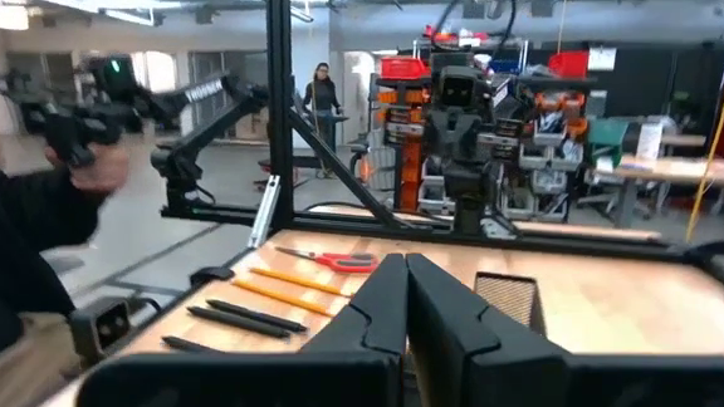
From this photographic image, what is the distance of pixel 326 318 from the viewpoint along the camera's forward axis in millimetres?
490

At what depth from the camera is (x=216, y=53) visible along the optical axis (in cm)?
455.6

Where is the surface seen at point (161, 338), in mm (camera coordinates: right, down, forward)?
(-216, 146, 438)

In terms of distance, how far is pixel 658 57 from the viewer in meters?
3.62

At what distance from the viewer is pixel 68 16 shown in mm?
4385

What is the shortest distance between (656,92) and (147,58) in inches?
203.17

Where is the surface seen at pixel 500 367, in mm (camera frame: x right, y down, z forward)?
(17, 20, 48)

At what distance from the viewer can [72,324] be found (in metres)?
0.38

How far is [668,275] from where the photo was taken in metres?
0.62

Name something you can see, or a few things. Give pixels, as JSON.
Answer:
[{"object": "person", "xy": [10, 224]}]

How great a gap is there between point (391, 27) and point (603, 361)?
4856 mm

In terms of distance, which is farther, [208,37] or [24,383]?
[208,37]

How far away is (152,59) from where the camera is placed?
4.51m

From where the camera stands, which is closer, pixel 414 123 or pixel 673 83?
pixel 414 123

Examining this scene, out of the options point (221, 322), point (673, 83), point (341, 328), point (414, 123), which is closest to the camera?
point (341, 328)

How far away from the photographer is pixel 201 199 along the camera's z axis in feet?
2.86

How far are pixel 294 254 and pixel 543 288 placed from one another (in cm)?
38.2

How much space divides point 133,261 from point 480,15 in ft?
12.60
